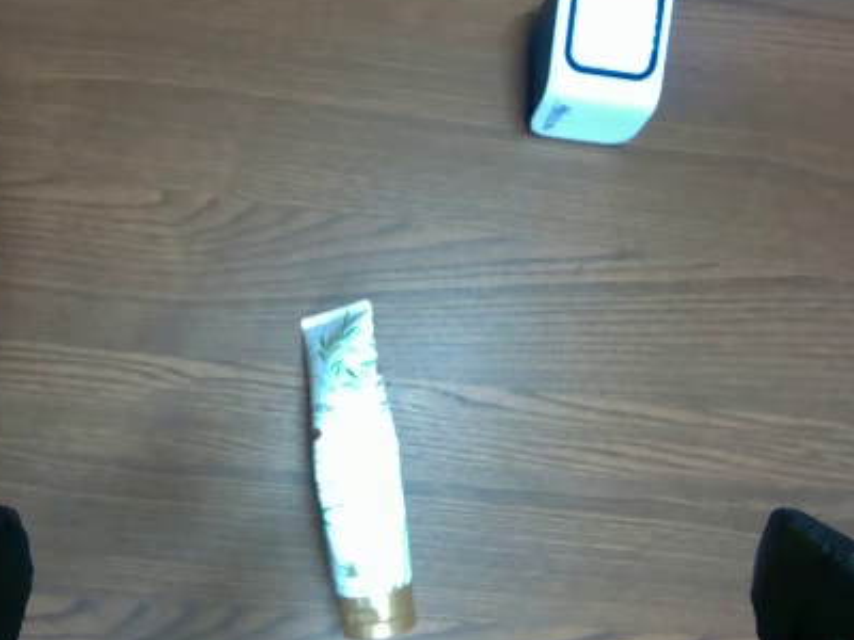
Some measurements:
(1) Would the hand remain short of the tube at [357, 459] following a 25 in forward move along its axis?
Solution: no
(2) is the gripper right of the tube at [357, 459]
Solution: yes
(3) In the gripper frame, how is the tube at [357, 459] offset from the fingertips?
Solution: left by 0.6 in, down by 8.4 in and forward by 11.2 in
